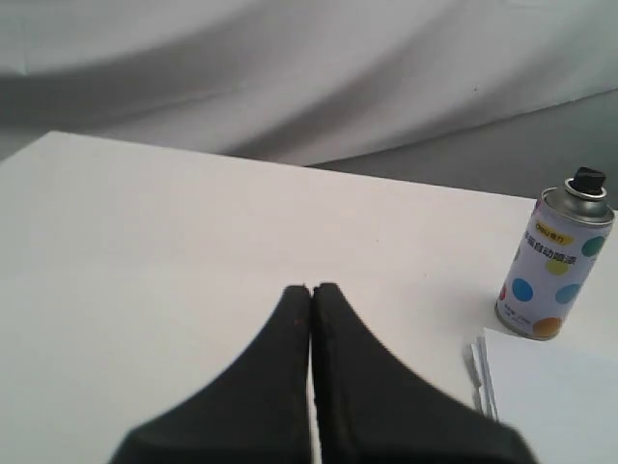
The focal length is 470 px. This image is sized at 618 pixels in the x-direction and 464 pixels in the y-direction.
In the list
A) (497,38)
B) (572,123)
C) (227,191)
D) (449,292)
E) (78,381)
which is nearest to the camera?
(78,381)

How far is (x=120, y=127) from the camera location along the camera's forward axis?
95.1 cm

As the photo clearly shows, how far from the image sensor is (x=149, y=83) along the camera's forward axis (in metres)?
0.891

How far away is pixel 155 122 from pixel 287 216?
1.587ft

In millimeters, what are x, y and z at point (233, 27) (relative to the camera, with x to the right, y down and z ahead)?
(-128, -317, 830)

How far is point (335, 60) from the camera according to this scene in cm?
84.5

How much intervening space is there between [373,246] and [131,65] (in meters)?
0.586

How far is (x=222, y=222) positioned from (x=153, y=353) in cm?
19.8

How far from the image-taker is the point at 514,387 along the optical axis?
38.7 centimetres

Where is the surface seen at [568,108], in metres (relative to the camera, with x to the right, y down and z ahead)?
(0.470, -0.183, 0.864)

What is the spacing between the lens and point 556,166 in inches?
36.45

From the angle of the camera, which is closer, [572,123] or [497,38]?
[497,38]

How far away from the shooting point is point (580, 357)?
425 mm

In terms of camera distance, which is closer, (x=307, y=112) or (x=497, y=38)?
(x=497, y=38)

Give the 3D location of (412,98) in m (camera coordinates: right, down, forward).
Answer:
(0.196, -0.207, 0.880)

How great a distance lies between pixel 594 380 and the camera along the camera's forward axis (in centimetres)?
40.5

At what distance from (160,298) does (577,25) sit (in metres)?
0.775

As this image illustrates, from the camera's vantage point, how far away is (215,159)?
701 millimetres

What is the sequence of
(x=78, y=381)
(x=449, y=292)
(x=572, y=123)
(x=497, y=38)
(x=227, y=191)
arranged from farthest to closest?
(x=572, y=123) > (x=497, y=38) > (x=227, y=191) > (x=449, y=292) > (x=78, y=381)

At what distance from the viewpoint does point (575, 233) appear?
383mm

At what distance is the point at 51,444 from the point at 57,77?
0.720 meters

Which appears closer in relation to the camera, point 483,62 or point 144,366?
point 144,366

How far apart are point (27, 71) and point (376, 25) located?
619 millimetres
